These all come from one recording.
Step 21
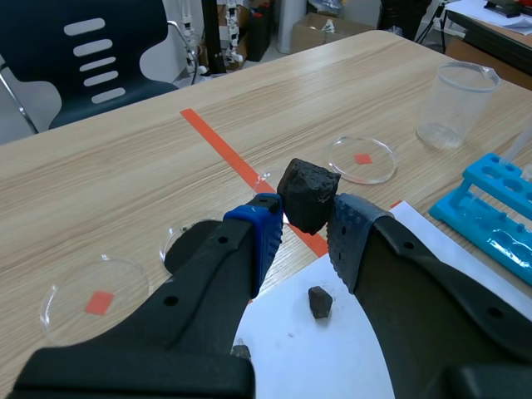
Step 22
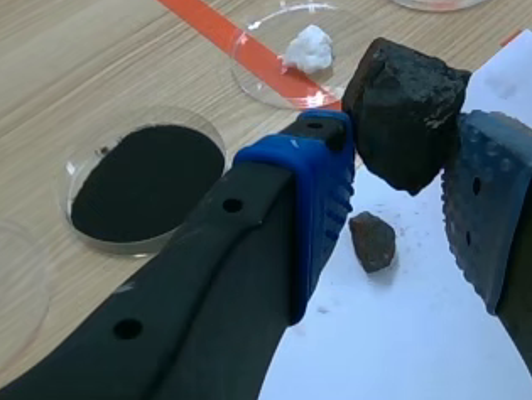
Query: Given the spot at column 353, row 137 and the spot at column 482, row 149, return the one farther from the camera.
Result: Of the spot at column 353, row 137 and the spot at column 482, row 149, the more remote from the camera is the spot at column 353, row 137.
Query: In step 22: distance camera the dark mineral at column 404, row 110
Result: The estimated depth of the dark mineral at column 404, row 110 from the camera is 5.4 in.
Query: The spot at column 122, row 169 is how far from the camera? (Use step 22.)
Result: The camera sees the spot at column 122, row 169 at a depth of 14.3 in.
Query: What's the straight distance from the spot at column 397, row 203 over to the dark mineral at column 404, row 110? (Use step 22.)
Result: Between the spot at column 397, row 203 and the dark mineral at column 404, row 110, the distance is 7.6 in.
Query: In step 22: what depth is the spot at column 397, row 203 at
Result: The camera sees the spot at column 397, row 203 at a depth of 12.8 in.
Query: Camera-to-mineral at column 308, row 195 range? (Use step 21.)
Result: By my estimate, the mineral at column 308, row 195 is 5.5 in from the camera.
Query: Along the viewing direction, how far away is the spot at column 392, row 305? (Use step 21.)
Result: Relative to the camera, the spot at column 392, row 305 sits at a depth of 4.1 in.
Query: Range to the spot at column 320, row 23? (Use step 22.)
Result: The scene depth at the spot at column 320, row 23 is 16.2 in.
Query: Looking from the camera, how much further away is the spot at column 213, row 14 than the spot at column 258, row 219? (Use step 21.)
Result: Taking the spot at column 258, row 219 as the reference, the spot at column 213, row 14 is farther away by 65.3 in.
